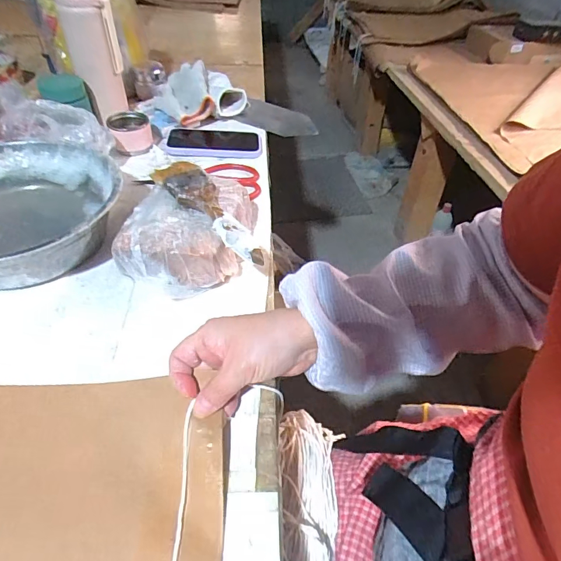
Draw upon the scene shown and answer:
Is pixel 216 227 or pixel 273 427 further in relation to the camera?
pixel 216 227

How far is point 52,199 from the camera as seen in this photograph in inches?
19.59

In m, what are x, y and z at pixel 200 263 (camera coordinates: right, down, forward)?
(-0.081, -0.017, 0.410)

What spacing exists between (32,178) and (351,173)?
1640 millimetres

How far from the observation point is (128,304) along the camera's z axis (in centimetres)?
44.7

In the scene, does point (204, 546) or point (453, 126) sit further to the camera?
point (453, 126)

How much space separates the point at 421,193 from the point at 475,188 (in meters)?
0.20

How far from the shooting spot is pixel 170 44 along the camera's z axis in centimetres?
102.7

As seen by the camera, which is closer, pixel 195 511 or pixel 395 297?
pixel 195 511

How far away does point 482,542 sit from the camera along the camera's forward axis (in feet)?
0.71

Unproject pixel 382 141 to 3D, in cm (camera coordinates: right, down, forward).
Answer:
(52.0, -70.4, 204.1)

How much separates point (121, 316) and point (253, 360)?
220 mm

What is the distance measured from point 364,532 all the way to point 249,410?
14.1cm

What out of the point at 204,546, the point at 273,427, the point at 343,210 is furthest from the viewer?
the point at 343,210

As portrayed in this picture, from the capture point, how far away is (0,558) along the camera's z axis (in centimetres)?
26.5

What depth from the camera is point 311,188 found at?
1.77 meters

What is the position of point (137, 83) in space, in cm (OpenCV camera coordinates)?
(-27.8, -38.2, 77.8)

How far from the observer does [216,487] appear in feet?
0.95

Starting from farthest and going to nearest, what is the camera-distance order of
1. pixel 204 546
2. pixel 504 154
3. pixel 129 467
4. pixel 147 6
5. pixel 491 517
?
1. pixel 147 6
2. pixel 504 154
3. pixel 129 467
4. pixel 204 546
5. pixel 491 517

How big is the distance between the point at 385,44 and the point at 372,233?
753mm

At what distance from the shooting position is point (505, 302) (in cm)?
32.4

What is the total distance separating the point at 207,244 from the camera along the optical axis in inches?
16.09

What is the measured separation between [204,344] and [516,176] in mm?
912
